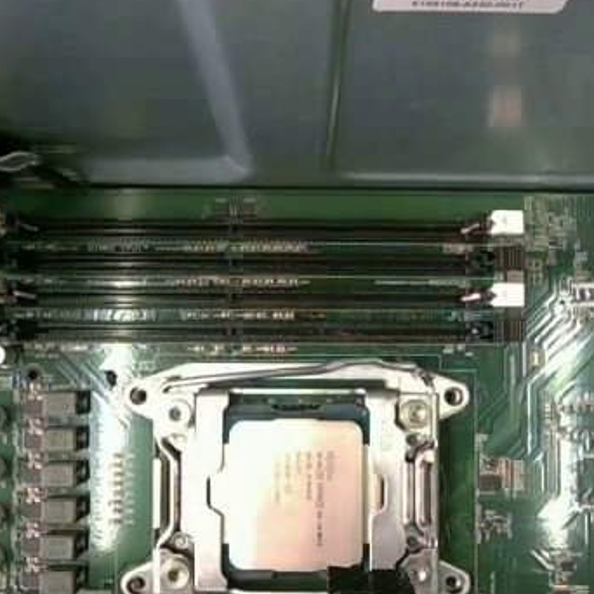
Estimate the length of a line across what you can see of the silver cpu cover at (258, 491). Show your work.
Real span ~ 8.2 cm
Edge pixels: (155, 494), (438, 488)
Apparent span = sqrt((438 - 155)**2 + (494 - 488)**2) = 283 px
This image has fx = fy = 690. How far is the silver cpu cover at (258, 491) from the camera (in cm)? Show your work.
Depth = focal length * real span / apparent span = 690 * 8.2 / 283 = 20.0 cm
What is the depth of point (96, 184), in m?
0.210
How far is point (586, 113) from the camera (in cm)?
15.3
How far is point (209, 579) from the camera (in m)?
0.196
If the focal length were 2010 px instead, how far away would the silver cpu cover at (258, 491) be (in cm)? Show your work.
Depth = focal length * real span / apparent span = 2010 * 8.2 / 283 = 58.2 cm
